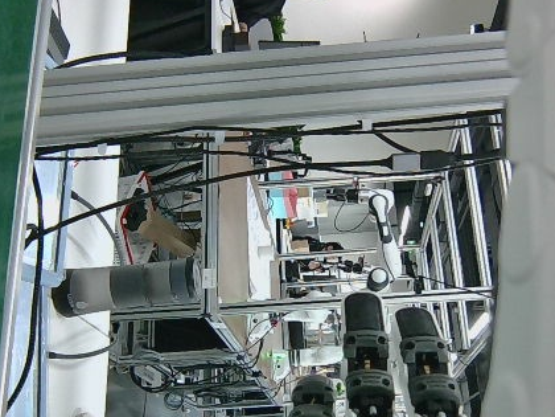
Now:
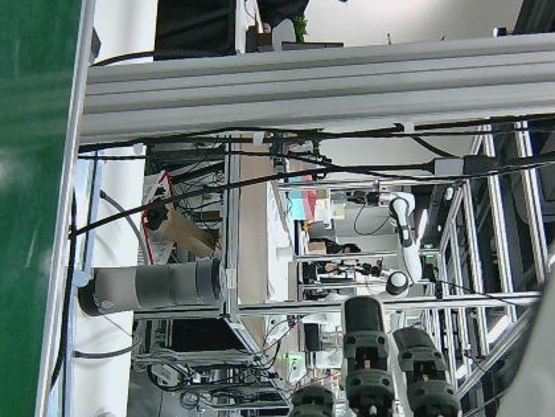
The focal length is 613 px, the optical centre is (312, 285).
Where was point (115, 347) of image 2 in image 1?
[92, 347]
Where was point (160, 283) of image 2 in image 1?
[135, 283]
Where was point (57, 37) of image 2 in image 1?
[11, 40]
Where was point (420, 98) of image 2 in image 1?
[378, 95]
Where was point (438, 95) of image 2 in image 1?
[394, 93]
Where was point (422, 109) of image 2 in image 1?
[379, 106]
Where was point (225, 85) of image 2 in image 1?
[186, 85]
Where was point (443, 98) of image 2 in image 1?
[400, 95]
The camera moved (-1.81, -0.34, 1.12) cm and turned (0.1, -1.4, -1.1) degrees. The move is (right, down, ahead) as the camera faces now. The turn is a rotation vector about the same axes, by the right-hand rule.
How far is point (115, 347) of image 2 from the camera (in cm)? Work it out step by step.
In image 1: (92, 347)
Lens distortion: small
Corrected for the turn = (92, 347) rotated by (-0.1, 1.4, 1.1) degrees = (108, 343)
Shift in x = 108 - 115 = -7 px, too small to triangulate
Depth ≈ 109.7 cm
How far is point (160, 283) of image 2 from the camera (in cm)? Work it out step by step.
In image 1: (135, 283)
Lens distortion: small
Corrected for the turn = (135, 283) rotated by (-0.1, 1.4, 1.1) degrees = (151, 281)
Shift in x = 151 - 160 = -9 px, too small to triangulate
Depth ≈ 98.0 cm
